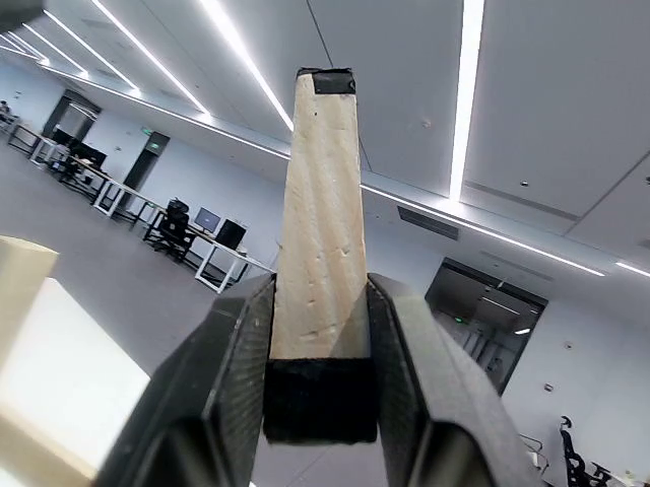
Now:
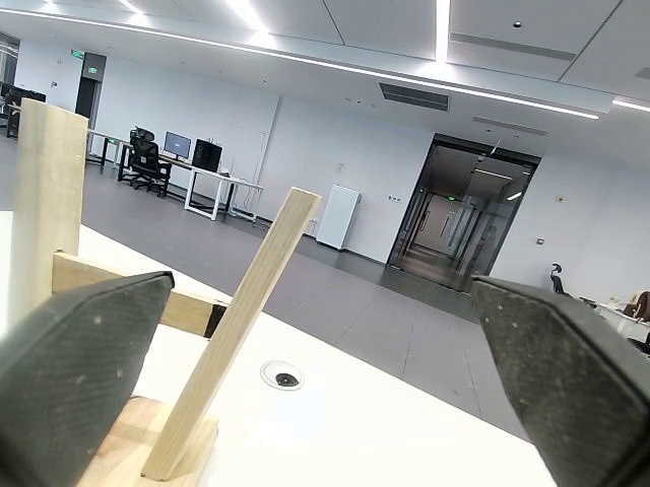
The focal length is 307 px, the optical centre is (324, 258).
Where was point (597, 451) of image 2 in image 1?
on the gripper
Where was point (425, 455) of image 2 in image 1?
out of view
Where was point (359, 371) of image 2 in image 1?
out of view
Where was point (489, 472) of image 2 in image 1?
out of view
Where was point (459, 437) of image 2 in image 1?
out of view
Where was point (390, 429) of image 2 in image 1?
out of view
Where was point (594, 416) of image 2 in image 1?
on the gripper
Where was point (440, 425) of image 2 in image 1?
out of view
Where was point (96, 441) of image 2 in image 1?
out of view
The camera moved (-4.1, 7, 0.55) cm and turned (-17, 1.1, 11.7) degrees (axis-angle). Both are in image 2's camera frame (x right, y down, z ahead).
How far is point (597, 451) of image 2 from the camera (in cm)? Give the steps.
In image 1: it moves with the camera, so can't triangulate
Estimated depth ≈ 5.1 cm
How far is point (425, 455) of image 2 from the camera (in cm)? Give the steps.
In image 1: out of view, so can't triangulate
Estimated depth ≈ 33.3 cm
